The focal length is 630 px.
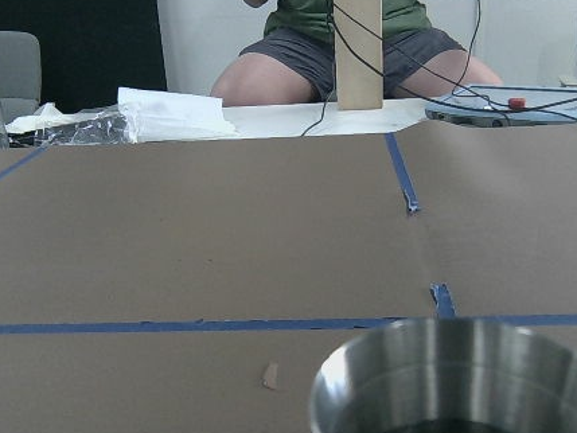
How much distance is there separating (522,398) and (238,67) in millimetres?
1398

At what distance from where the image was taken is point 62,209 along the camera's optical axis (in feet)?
1.77

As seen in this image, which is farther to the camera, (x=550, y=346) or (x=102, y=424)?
(x=102, y=424)

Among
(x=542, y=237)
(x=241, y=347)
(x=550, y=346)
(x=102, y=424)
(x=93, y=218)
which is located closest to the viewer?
(x=550, y=346)

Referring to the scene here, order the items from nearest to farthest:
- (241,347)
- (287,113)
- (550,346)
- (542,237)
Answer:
(550,346), (241,347), (542,237), (287,113)

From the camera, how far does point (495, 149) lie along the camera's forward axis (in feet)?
2.02

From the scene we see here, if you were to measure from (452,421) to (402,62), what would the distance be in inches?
58.23

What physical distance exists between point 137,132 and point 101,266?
660 millimetres

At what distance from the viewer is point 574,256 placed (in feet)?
1.28

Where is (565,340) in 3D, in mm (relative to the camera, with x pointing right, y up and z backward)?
(136, -61, -308)

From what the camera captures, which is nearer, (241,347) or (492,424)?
(492,424)

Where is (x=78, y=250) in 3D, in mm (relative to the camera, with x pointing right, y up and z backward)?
(-151, -25, -452)

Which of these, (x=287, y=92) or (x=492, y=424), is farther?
(x=287, y=92)

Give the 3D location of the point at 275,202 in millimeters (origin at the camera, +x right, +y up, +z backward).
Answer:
(-11, 12, -517)

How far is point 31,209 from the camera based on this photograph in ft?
1.78

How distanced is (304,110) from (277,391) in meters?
1.06

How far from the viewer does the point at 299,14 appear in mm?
1584

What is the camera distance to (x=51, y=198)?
1.861ft

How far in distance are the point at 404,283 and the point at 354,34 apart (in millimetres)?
949

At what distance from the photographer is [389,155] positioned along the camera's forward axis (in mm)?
620

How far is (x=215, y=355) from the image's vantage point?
31.7 cm

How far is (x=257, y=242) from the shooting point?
44.4 cm

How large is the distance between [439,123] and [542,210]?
0.872ft
